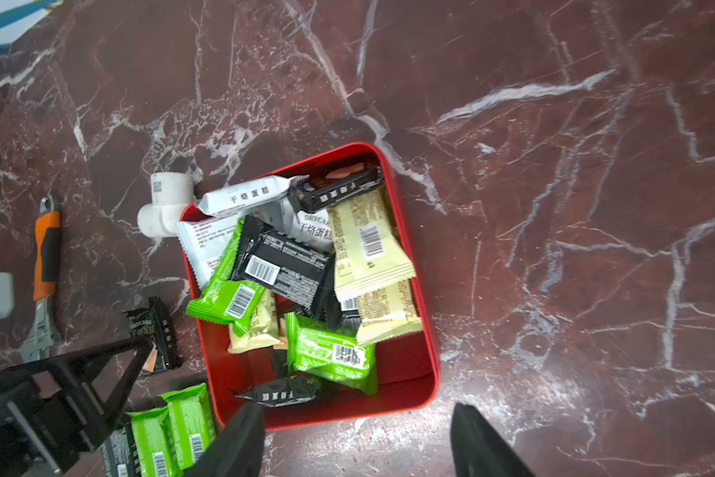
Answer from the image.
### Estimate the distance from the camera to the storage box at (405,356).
0.28 m

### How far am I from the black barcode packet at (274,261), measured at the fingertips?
0.18 m

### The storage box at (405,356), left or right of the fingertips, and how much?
Right 0.04 m

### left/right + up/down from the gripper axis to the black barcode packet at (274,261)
Left 0.07 m; down 0.04 m

